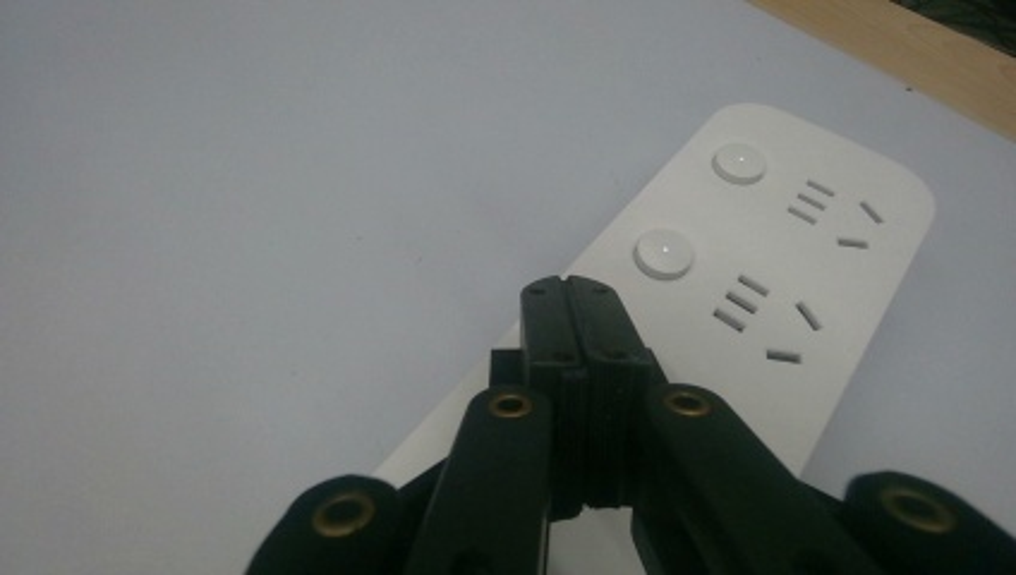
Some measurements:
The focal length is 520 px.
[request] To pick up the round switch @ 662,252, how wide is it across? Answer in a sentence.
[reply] The estimated width of the round switch @ 662,252 is 1.4 centimeters.
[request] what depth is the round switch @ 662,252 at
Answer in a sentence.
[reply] The round switch @ 662,252 lies at roughly 13.5 centimeters from the camera.
